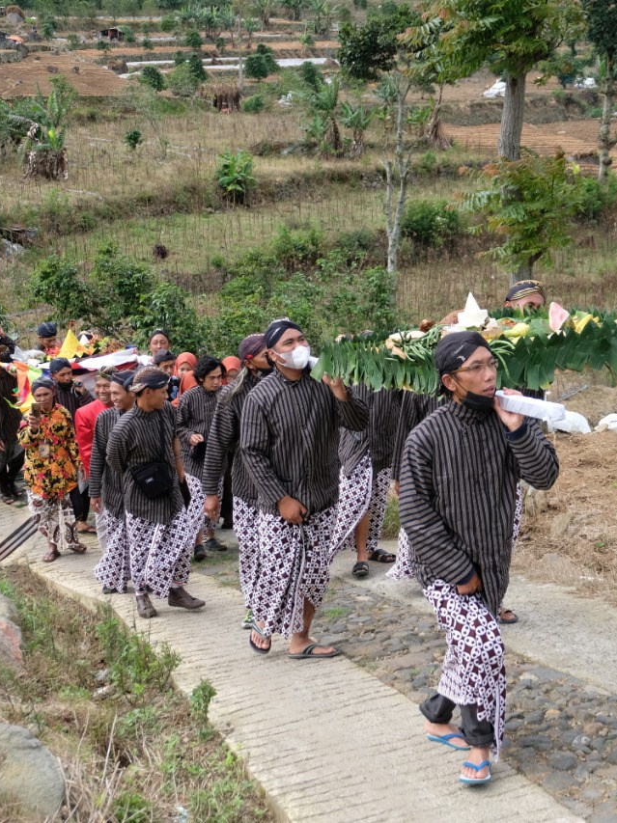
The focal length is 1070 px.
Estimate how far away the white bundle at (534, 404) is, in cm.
403.1
